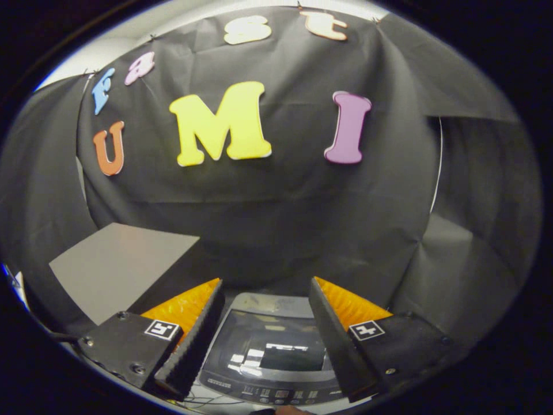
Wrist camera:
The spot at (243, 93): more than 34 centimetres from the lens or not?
yes
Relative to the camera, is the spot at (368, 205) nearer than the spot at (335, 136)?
no
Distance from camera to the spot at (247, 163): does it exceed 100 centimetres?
no
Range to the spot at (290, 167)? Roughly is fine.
59 centimetres, roughly.
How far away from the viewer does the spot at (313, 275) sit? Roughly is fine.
The depth is 79 centimetres.
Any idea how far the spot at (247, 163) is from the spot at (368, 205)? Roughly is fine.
Straight line: 46 centimetres.
